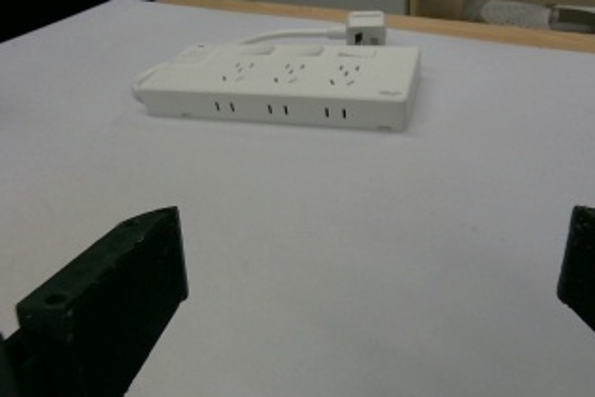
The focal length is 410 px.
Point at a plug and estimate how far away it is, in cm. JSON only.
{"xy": [365, 29], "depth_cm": 35.6}
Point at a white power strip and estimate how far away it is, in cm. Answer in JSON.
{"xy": [305, 86], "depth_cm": 29.2}
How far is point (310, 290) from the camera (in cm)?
19.2
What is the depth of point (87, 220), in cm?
24.5
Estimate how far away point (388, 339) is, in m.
0.170
